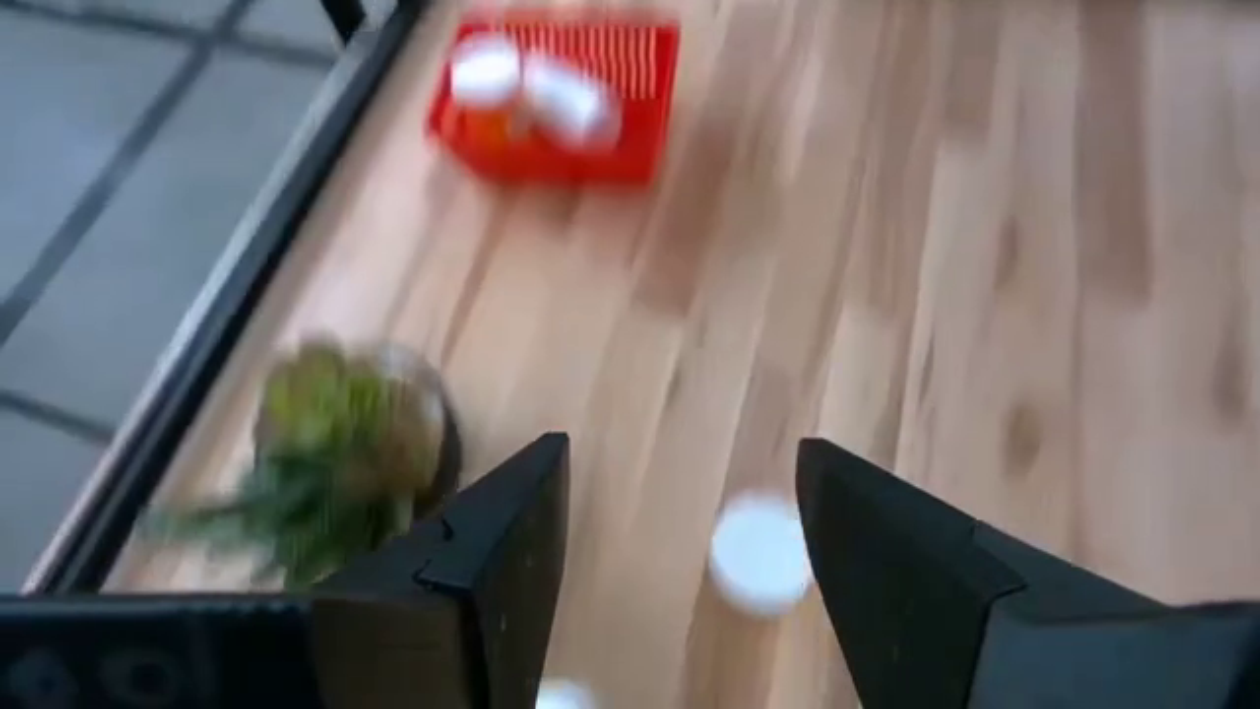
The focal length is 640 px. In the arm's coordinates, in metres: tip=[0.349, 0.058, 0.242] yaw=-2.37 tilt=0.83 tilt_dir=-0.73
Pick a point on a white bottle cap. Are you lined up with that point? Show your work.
White bottle cap: at (758, 552)
Spot straight below the gripper: (695, 618)
Gap right in the image ≈ 0.029 m
Gap up in the image ≈ 0.019 m
Image right, in the arm's axes = (cos(yaw), sin(yaw)) = (cos(-2.37), sin(-2.37)) = (-0.717, -0.697)
Image up, in the arm's axes = (-sin(yaw), cos(yaw)) = (0.697, -0.717)
Move = gap right × image right + gap up × image up = 0.029 × (-0.717, -0.697) + 0.019 × (0.697, -0.717) = (-0.008, -0.034) m
Target = tip + move = (0.349, 0.058) + (-0.008, -0.034) = (0.341, 0.024) m
Distance to move = √((-0.008)² + (-0.034)²) = 0.035 m
Lined up (within 0.02 m)? 0.035 ≥ 0.02, so no
